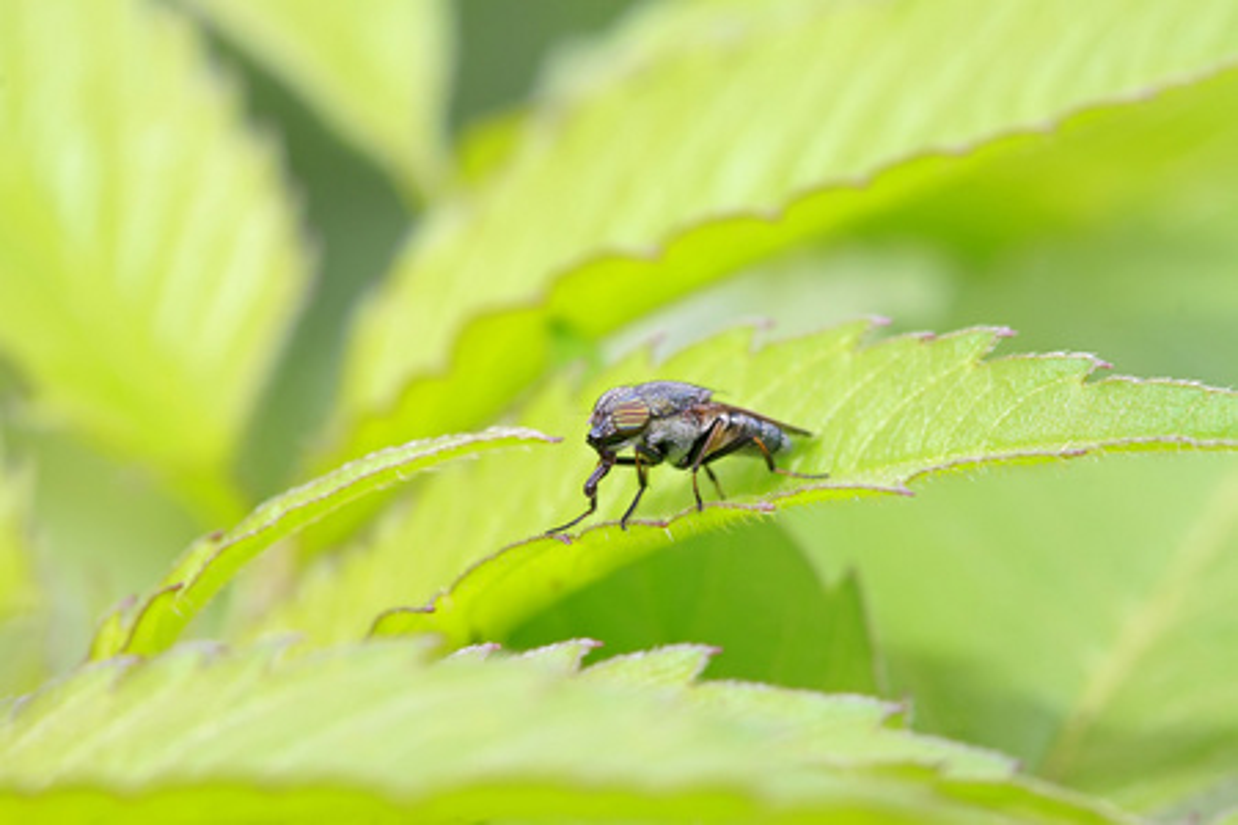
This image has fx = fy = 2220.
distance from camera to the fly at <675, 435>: 84 millimetres
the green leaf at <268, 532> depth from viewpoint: 65 millimetres
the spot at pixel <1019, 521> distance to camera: 84 millimetres
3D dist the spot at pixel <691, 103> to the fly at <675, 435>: 16 millimetres
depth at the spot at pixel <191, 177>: 100 millimetres
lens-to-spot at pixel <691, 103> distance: 93 millimetres
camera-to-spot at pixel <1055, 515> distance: 85 millimetres
